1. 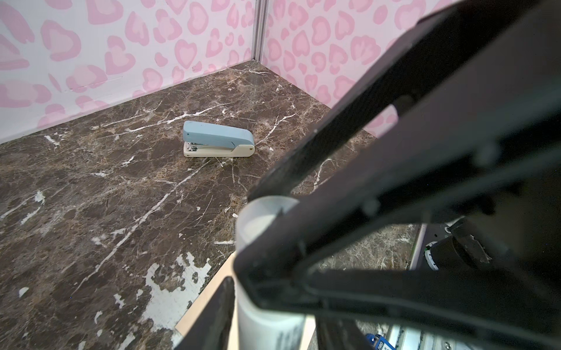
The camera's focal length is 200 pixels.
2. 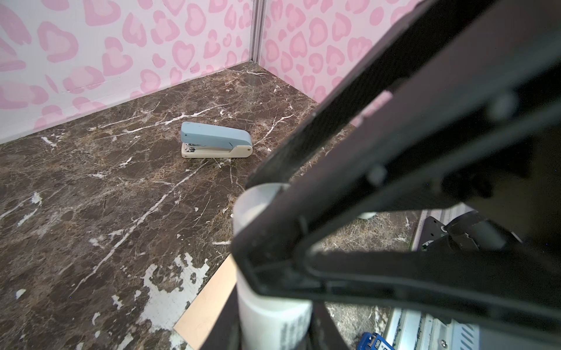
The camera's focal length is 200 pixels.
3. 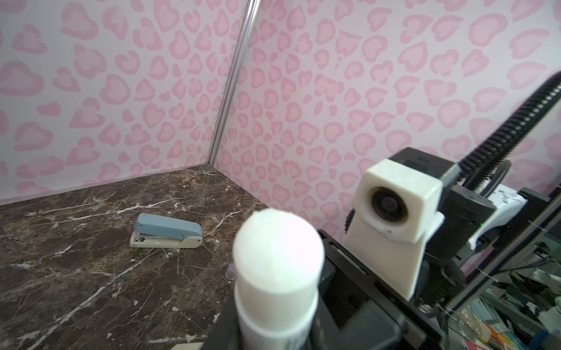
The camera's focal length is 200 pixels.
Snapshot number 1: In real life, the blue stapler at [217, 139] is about 14.1 cm long.
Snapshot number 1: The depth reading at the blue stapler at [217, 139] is 40.3 cm.
